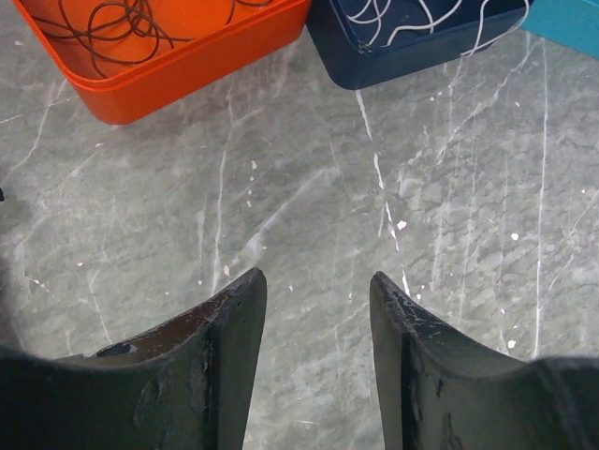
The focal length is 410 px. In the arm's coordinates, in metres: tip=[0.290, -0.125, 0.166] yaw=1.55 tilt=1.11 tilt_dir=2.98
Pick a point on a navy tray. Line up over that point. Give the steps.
Navy tray: at (360, 65)
Going straight down, the gripper lands at: (267, 292)
Error right in the image: about 0.057 m
Error up in the image: about 0.170 m
Image right, in the arm's axes = (cos(yaw), sin(yaw)) = (cos(1.55), sin(1.55)) = (0.021, 1.000)
Image up, in the arm's axes = (-sin(yaw), cos(yaw)) = (-1.000, 0.021)
Move = error right * image right + error up * image up = 0.057 * (0.021, 1.000) + 0.170 * (-1.000, 0.021) = (-0.169, 0.061) m
New position = tip + move = (0.290, -0.125) + (-0.169, 0.061) = (0.121, -0.064) m
Length of the move = sqrt((-0.169)^2 + 0.061^2) = 0.180 m
Lined up to begin with (within 0.02 m)? 0.180 >= 0.02, so no
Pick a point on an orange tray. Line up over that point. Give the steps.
Orange tray: at (140, 88)
Going straight down, the gripper lands at: (267, 292)
Error right in the image: about -0.092 m
Error up in the image: about 0.126 m
Image right, in the arm's axes = (cos(yaw), sin(yaw)) = (cos(1.55), sin(1.55)) = (0.021, 1.000)
Image up, in the arm's axes = (-sin(yaw), cos(yaw)) = (-1.000, 0.021)
Move = error right * image right + error up * image up = -0.092 * (0.021, 1.000) + 0.126 * (-1.000, 0.021) = (-0.128, -0.089) m
New position = tip + move = (0.290, -0.125) + (-0.128, -0.089) = (0.162, -0.214) m
Length of the move = sqrt((-0.128)^2 + (-0.089)^2) = 0.156 m
Lined up to begin with (within 0.02 m)? 0.156 >= 0.02, so no
